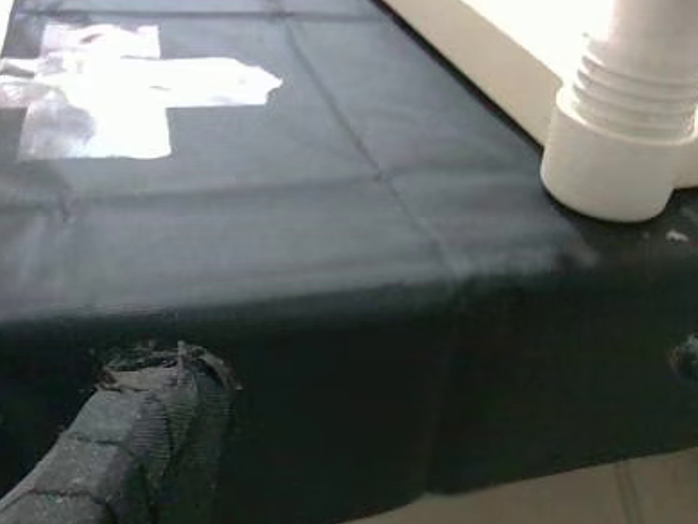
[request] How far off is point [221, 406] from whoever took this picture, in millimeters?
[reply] The camera is 101 mm from point [221, 406].
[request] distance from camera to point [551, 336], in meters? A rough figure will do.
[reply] Point [551, 336] sits about 0.25 m away.
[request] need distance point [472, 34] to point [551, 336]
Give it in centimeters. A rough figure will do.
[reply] Around 18 cm.
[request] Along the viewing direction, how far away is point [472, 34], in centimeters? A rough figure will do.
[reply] About 37 cm.
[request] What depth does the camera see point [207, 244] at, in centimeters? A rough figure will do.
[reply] Approximately 24 cm.
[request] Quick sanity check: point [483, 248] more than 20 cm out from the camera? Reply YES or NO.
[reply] YES
